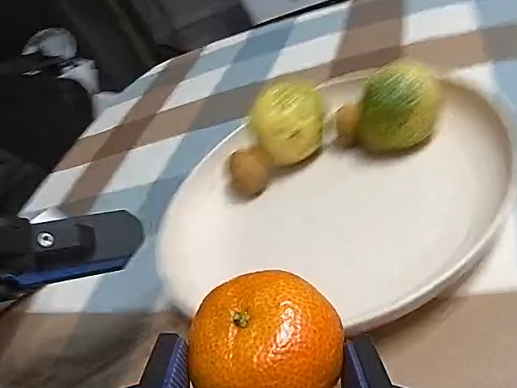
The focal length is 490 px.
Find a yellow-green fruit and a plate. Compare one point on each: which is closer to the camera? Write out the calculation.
Yellow-green fruit: pixel (287, 115), depth ≈ 28.0 cm
Plate: pixel (385, 231), depth ≈ 23.4 cm
Comparison: 23.4 < 28.0
Closer to the camera: plate
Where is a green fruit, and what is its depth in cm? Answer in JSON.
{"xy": [402, 94], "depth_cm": 24.5}
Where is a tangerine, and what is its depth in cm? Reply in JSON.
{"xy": [264, 340], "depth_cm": 10.9}
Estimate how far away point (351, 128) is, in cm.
28.5
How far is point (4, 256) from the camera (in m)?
0.15
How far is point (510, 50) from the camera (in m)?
0.31
